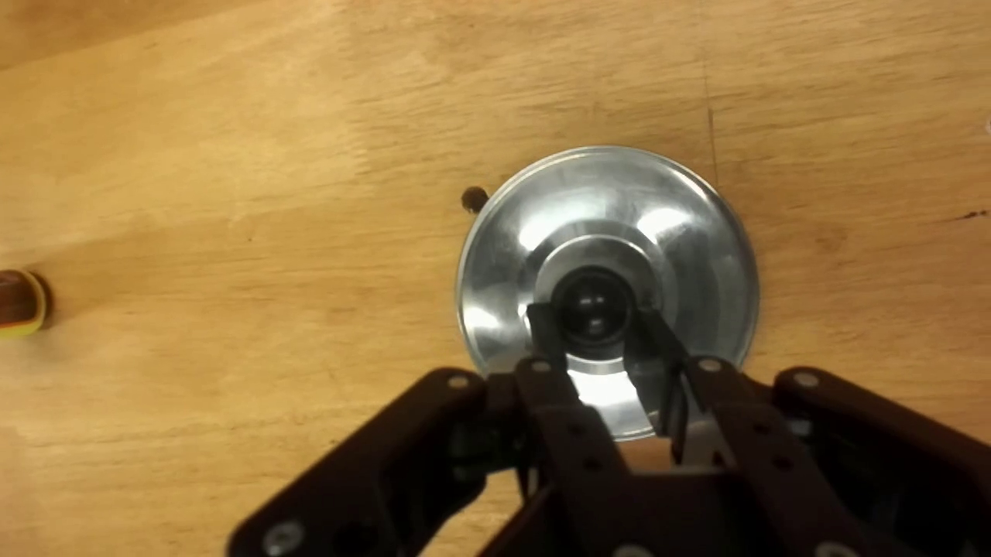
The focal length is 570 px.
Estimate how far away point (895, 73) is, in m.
0.168
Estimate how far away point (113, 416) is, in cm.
24.5
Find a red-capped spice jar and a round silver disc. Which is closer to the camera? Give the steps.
Red-capped spice jar: pixel (25, 304), depth ≈ 23.5 cm
Round silver disc: pixel (607, 207), depth ≈ 17.2 cm
Compare the depths: 17.2 < 23.5
Closer to the camera: round silver disc
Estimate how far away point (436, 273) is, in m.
0.206
